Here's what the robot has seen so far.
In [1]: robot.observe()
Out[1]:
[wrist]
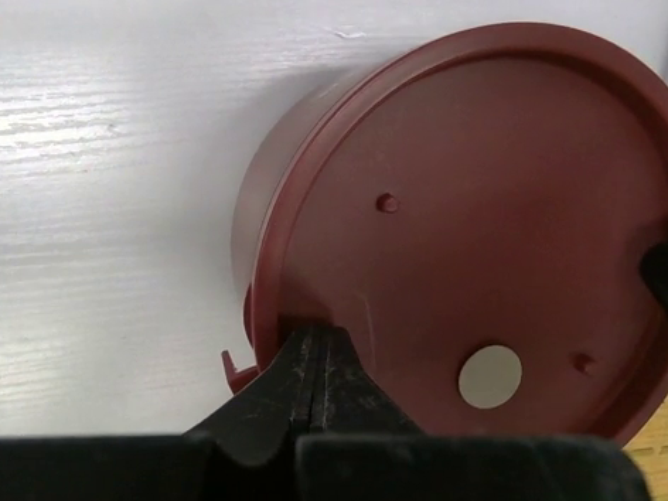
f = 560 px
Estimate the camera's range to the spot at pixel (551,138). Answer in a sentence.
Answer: Relative to the camera, the spot at pixel (551,138) sits at a depth of 14.9 centimetres.
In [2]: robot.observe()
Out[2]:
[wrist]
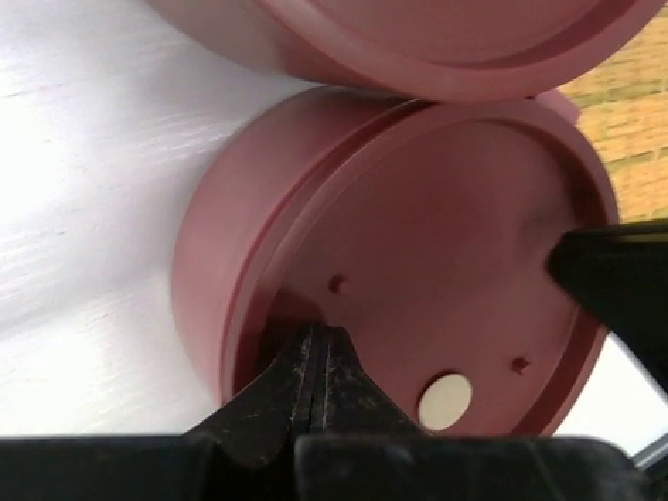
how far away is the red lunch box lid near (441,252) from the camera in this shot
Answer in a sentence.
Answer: The z-distance from the camera to the red lunch box lid near (441,252) is 16.2 centimetres.
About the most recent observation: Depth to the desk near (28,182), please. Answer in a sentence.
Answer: The z-distance from the camera to the desk near (28,182) is 16.4 centimetres.
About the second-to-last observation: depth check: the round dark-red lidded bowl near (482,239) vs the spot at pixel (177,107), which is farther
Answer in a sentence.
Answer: Out of the round dark-red lidded bowl near (482,239) and the spot at pixel (177,107), the one further from the camera is the spot at pixel (177,107).
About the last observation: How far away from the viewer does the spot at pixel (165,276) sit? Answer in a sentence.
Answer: The spot at pixel (165,276) appears at a camera distance of 19.1 centimetres.
